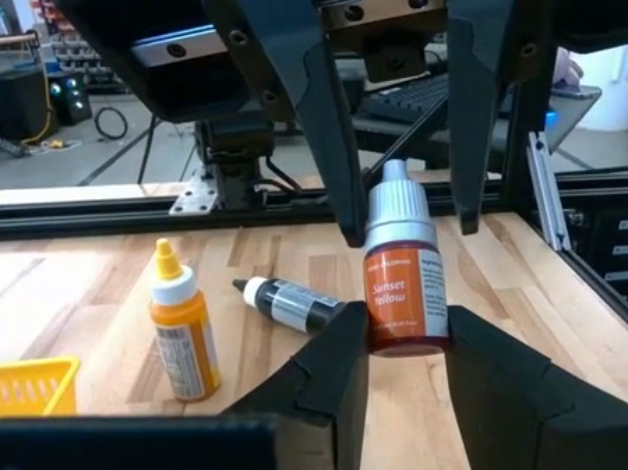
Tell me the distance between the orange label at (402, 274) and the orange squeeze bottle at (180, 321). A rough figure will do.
23cm
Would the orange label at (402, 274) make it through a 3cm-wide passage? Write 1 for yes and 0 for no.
1
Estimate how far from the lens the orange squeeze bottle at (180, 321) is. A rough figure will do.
29cm
